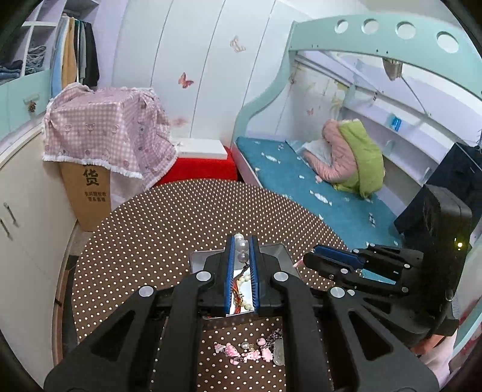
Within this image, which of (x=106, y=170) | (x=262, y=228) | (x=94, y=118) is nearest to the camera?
(x=262, y=228)

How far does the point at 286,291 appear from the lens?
0.07 m

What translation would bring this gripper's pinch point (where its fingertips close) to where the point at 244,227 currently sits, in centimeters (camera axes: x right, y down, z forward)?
(0.8, 3.5, 25.4)

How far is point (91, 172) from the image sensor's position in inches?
29.06

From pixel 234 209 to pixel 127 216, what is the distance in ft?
0.78

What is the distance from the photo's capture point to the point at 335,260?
15.1 cm

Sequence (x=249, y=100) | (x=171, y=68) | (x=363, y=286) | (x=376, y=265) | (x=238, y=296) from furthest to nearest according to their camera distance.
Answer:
(x=249, y=100)
(x=171, y=68)
(x=238, y=296)
(x=376, y=265)
(x=363, y=286)

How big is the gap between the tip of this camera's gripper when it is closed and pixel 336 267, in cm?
9.5

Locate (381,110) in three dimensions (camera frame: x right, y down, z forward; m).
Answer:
(1.349, -0.812, 1.259)

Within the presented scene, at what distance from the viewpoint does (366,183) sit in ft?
3.86

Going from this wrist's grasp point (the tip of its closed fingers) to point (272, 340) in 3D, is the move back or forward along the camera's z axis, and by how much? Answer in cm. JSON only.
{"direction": "forward", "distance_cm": 6.8}

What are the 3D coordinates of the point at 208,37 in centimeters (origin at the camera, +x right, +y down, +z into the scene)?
(-25.3, -119.7, 102.3)

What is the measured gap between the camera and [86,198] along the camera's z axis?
803 millimetres

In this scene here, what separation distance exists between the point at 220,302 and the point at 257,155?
1389 mm

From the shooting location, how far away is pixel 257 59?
1.23 m

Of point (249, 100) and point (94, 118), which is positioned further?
point (249, 100)

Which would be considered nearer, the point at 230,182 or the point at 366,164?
the point at 230,182

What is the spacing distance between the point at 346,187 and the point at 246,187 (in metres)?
1.11

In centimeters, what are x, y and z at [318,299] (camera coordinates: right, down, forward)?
(3.4, 4.6, 6.7)

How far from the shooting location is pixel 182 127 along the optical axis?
4.761ft

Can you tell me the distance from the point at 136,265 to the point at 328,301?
0.953 feet

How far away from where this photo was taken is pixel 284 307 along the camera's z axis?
63 millimetres

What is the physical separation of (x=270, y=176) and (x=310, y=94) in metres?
1.04

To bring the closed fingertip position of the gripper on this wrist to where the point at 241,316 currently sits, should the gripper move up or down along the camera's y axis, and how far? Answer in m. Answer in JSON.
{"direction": "down", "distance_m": 0.105}

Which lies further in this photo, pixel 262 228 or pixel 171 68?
pixel 171 68

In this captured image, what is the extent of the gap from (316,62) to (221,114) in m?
1.04

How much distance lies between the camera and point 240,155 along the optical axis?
145.1cm
